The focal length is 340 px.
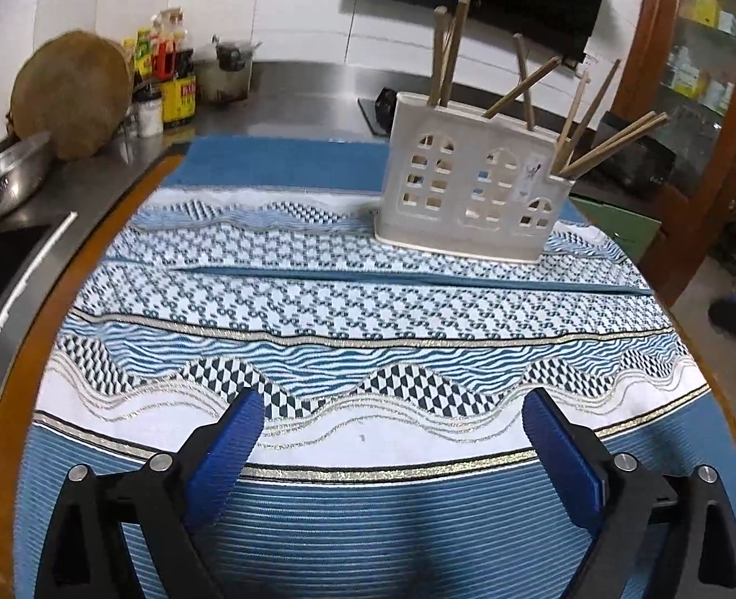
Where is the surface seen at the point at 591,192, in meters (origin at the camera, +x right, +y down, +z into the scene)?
(0.650, -0.316, 0.792)

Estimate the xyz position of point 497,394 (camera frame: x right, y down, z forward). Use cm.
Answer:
(9.4, 7.0, 22.7)

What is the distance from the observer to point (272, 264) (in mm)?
288

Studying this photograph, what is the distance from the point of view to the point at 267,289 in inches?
10.52

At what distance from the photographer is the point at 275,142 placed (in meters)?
0.490

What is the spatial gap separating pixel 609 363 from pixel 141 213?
53.2 centimetres

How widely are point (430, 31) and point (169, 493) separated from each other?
4.182 ft

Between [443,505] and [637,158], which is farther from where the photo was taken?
[637,158]

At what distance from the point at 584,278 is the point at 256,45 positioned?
102.9 centimetres

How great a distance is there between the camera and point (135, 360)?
0.650ft

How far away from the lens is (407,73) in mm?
962

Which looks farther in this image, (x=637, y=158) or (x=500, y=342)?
(x=637, y=158)

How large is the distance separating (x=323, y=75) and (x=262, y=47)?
0.241m

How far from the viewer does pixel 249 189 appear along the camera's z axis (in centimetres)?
39.1

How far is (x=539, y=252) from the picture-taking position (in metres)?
0.349

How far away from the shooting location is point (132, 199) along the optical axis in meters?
0.372

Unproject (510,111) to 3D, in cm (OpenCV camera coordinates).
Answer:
(53.5, -72.1, 106.2)

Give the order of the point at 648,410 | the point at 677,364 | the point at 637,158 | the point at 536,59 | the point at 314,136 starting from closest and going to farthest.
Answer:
the point at 648,410
the point at 677,364
the point at 314,136
the point at 637,158
the point at 536,59

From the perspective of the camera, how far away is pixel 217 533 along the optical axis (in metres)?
0.137

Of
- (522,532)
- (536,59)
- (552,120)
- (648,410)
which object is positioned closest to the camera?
(522,532)

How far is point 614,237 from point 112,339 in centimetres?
126.8

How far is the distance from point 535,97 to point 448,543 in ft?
4.733

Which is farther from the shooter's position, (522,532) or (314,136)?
(314,136)
